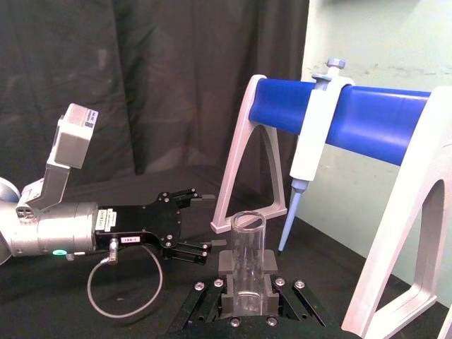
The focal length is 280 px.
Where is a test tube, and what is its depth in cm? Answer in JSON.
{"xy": [247, 222], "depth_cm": 14.0}
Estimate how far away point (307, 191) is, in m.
0.92
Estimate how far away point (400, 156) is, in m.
0.25
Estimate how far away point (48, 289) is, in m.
0.38
